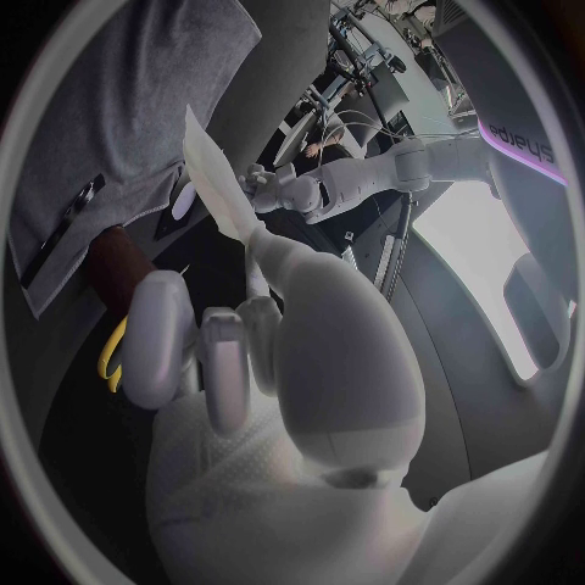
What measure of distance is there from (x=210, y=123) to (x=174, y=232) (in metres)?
0.244

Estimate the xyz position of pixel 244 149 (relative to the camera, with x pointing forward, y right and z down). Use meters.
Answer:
(0.418, -0.136, -0.351)

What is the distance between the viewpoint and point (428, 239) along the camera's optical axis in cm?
143.4

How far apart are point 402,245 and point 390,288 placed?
16.1 cm

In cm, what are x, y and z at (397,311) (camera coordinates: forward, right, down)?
(159.1, 122.3, 17.1)

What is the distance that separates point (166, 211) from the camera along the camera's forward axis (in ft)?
0.837

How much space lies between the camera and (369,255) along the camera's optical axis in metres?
2.466

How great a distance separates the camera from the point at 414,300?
1.443 meters

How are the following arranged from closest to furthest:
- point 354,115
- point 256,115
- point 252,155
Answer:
point 256,115 → point 252,155 → point 354,115

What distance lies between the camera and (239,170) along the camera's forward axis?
1.644ft

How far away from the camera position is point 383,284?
67.2 centimetres

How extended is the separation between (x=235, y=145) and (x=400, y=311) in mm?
1902

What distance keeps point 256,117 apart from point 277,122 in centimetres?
18.2

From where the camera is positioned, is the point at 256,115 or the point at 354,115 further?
the point at 354,115

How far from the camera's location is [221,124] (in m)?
0.246

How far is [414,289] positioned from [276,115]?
1.832 meters

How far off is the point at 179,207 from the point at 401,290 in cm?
205.0

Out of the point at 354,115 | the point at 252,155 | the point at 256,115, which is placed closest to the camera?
the point at 256,115

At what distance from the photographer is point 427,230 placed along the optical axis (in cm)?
146.9

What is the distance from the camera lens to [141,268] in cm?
15.6

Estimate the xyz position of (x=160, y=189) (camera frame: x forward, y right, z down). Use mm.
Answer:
(197, -209, -134)

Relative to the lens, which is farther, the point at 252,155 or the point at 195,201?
the point at 252,155

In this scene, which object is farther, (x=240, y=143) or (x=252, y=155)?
(x=252, y=155)
